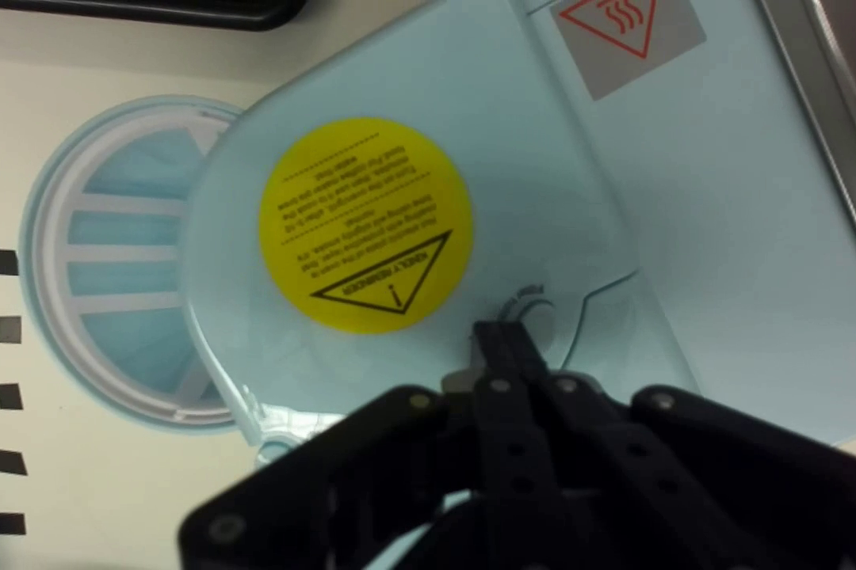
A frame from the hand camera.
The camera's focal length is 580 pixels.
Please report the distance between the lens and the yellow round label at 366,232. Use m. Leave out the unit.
0.172
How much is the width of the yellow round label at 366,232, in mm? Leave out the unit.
64
